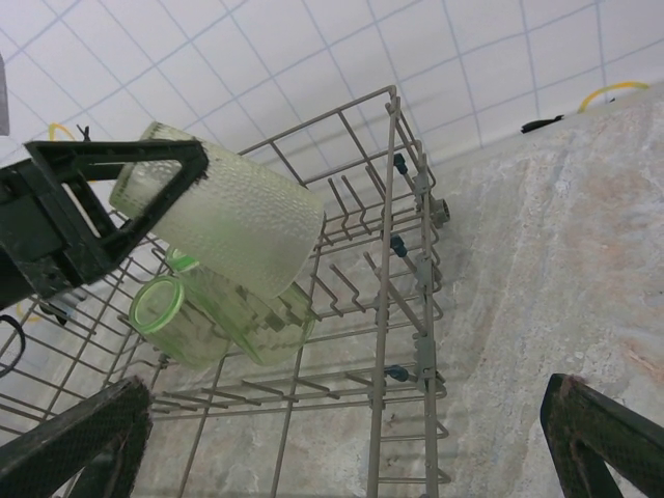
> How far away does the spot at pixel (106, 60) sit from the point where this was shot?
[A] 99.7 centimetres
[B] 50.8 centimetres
[B]
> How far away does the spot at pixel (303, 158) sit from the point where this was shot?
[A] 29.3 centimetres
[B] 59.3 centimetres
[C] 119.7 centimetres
[B]
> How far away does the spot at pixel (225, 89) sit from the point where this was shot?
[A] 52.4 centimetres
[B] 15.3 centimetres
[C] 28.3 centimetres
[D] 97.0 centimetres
[A]
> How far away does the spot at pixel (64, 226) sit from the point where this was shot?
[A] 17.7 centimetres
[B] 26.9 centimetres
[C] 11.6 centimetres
[A]
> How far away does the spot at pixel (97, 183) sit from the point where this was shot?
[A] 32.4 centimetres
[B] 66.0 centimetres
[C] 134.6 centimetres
[B]
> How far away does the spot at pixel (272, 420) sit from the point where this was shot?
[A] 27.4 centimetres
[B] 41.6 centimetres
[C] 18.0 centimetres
[B]
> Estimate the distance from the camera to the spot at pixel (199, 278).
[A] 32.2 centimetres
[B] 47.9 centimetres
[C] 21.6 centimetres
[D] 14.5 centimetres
[A]
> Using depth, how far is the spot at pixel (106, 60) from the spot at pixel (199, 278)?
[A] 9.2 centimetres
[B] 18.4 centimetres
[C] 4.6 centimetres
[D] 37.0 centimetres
[D]
